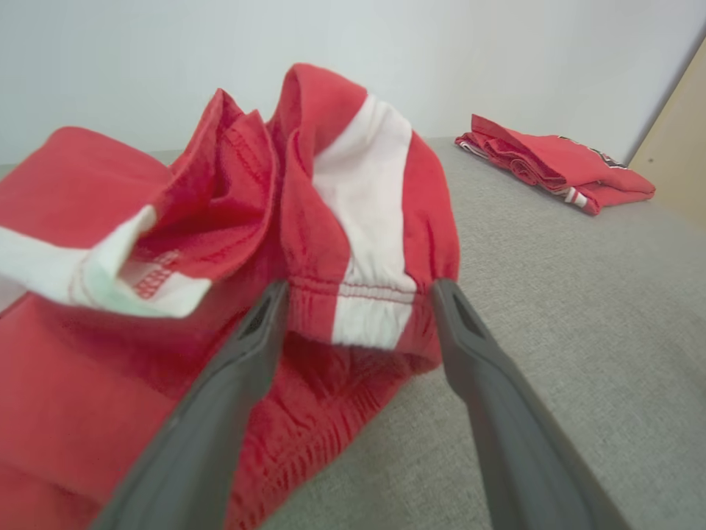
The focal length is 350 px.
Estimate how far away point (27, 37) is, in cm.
33.4
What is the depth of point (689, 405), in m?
0.18
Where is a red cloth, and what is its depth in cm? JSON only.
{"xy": [550, 160], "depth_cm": 35.8}
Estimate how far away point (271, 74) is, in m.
0.47
